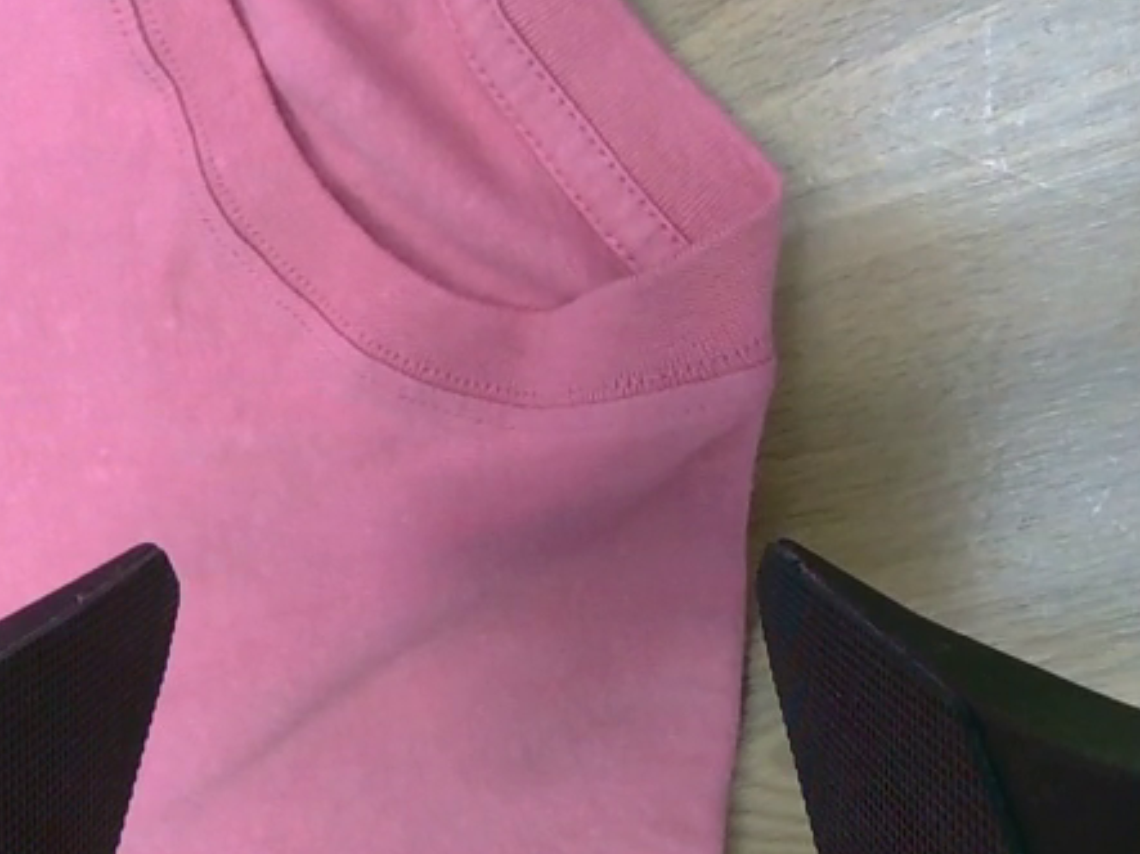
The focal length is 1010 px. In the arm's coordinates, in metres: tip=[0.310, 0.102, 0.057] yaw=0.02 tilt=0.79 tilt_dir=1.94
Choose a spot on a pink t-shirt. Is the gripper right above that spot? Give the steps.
Pink t-shirt: pixel (129, 204)
Spot straight below the gripper: (546, 507)
Error right in the image ~ -0.088 m
Error up in the image ~ 0.059 m
Image right, in the arm's axes = (cos(yaw), sin(yaw)) = (cos(0.02), sin(0.02)) = (1.000, 0.020)
Image up, in the arm's axes = (-sin(yaw), cos(yaw)) = (-0.020, 1.000)
Move = error right * image right + error up * image up = -0.088 * (1.000, 0.020) + 0.059 * (-0.020, 1.000) = (-0.089, 0.057) m
Goal = tip + move = (0.310, 0.102) + (-0.089, 0.057) = (0.221, 0.159) m
Length of the move = sqrt((-0.089)**2 + 0.057**2) = 0.106 m
Lined up (within 0.02 m)? 0.106 >= 0.02, so no
